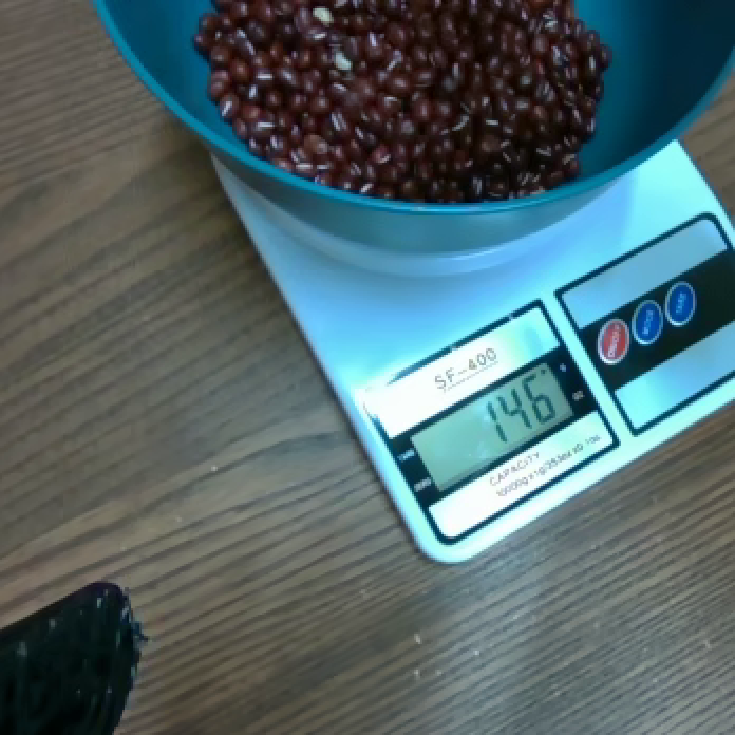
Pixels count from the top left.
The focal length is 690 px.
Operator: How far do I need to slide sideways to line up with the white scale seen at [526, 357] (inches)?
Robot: 0.7 in to the right
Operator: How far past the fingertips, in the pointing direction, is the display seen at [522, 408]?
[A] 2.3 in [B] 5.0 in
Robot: B
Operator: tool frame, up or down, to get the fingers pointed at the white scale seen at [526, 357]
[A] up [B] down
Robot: B
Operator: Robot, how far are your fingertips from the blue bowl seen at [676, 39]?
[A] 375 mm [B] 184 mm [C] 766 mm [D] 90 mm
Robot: B
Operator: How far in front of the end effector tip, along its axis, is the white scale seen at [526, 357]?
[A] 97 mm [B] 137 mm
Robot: B
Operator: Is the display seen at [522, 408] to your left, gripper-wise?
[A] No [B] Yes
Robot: A
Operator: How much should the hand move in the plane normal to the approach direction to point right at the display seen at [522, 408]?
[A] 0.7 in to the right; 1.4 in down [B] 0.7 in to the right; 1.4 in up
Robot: A
